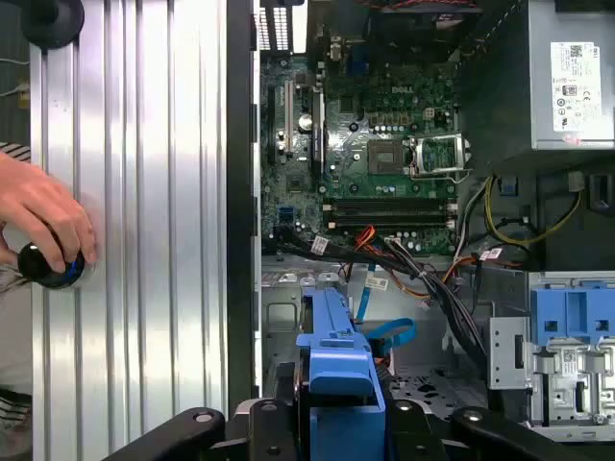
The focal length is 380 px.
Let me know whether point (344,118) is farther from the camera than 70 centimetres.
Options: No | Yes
No
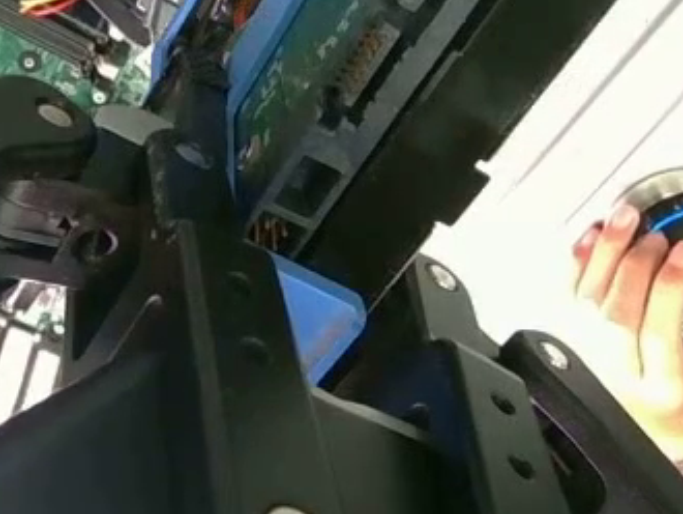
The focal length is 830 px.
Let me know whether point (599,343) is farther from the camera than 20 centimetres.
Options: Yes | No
Yes
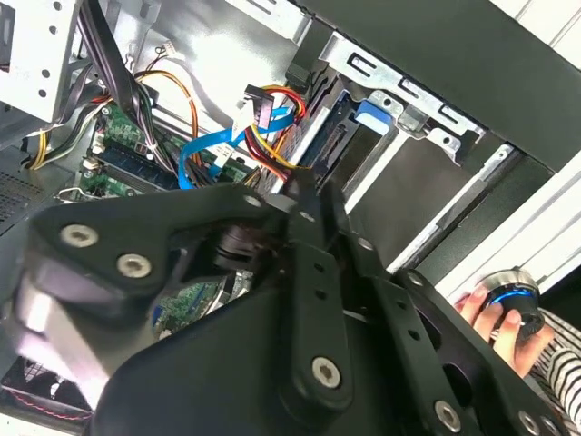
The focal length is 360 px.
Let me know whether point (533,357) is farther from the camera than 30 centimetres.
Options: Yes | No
Yes
